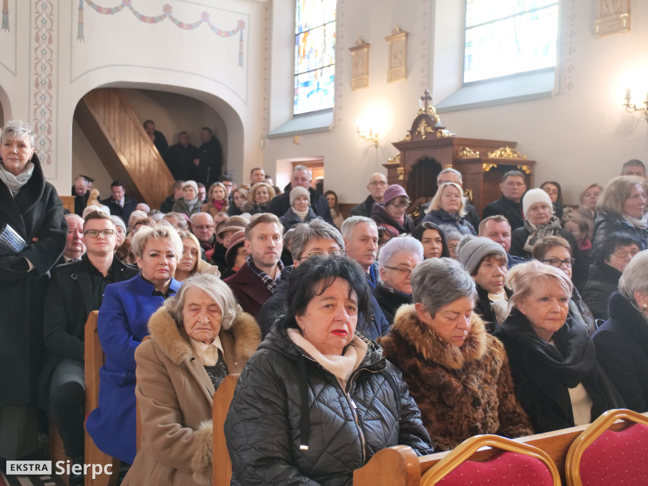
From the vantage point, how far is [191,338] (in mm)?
2367

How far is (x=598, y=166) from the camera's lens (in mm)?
6367

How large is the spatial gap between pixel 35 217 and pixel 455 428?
7.72ft

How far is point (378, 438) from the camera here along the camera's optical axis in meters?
1.68

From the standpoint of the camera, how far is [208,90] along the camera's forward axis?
1061 cm

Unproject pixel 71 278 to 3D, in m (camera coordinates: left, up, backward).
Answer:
(1.25, -0.18, -3.20)

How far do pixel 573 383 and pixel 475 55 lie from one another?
6.69 metres

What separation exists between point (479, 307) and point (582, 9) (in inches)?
188

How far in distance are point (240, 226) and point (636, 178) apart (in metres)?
2.50

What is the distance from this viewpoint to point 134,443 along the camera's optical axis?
2598mm

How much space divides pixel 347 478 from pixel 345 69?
8.73 meters

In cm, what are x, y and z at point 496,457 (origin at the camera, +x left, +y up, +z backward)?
(-37, -47, -141)

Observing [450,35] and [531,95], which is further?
[450,35]

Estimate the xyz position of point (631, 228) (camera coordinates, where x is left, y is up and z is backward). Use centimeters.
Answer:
(-188, 9, -396)

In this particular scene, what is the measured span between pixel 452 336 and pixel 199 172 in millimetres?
10386

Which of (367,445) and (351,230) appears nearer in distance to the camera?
(367,445)

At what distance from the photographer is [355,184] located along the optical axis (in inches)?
375

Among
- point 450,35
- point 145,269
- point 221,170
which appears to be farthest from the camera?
point 221,170

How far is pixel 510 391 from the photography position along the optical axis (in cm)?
220

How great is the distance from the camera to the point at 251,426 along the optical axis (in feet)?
5.24

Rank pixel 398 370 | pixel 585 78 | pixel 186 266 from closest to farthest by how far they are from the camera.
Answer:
pixel 398 370
pixel 186 266
pixel 585 78

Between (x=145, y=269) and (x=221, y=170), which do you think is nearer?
(x=145, y=269)

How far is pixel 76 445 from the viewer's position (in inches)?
119
